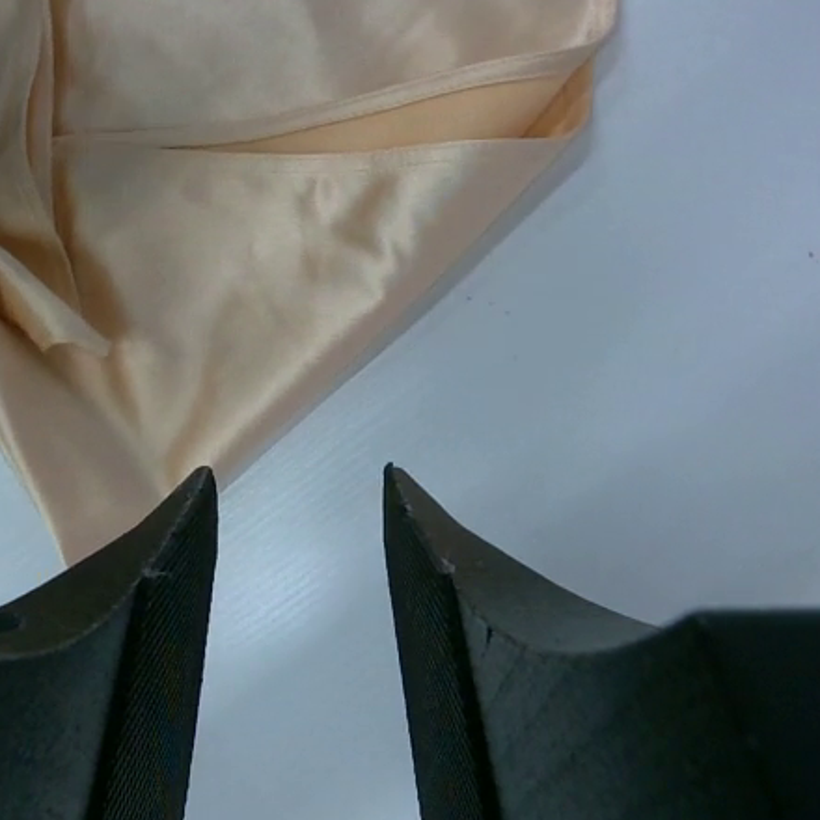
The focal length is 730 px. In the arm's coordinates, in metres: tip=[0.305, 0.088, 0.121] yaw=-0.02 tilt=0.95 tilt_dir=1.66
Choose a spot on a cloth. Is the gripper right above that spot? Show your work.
Cloth: at (200, 164)
Where the gripper would land: (343, 476)
Error right in the image ≈ -0.051 m
Error up in the image ≈ 0.115 m
Image right, in the arm's axes = (cos(yaw), sin(yaw)) = (cos(-0.02), sin(-0.02)) = (1.000, -0.020)
Image up, in the arm's axes = (-sin(yaw), cos(yaw)) = (0.020, 1.000)
Move = error right × image right + error up × image up = -0.051 × (1.000, -0.020) + 0.115 × (0.020, 1.000) = (-0.049, 0.116) m
Target = tip + move = (0.305, 0.088) + (-0.049, 0.116) = (0.256, 0.204) m
Distance to move = √((-0.049)² + 0.116²) = 0.126 m
Lined up (within 0.02 m)? 0.126 ≥ 0.02, so no
